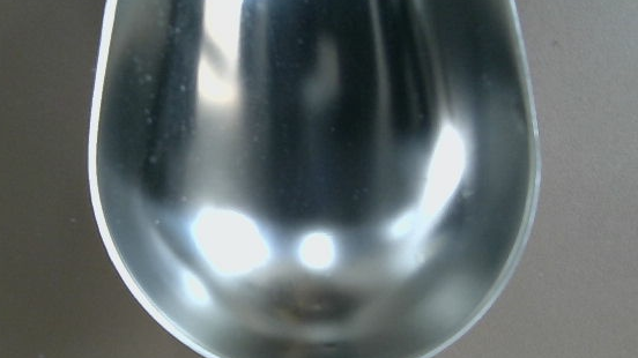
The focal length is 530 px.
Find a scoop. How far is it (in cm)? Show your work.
Position in the image: (316, 161)
Edge pixels: (98, 224), (531, 224)
Span in pixels = 531 − 98 = 433 px
True span ≈ 8.8 cm
Distance from the camera = focal length × true span / span in pixels = 530 × 8.8 / 433 = 10.8 cm
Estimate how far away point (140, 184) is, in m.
0.10
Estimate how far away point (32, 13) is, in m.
0.18
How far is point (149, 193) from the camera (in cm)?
9.9
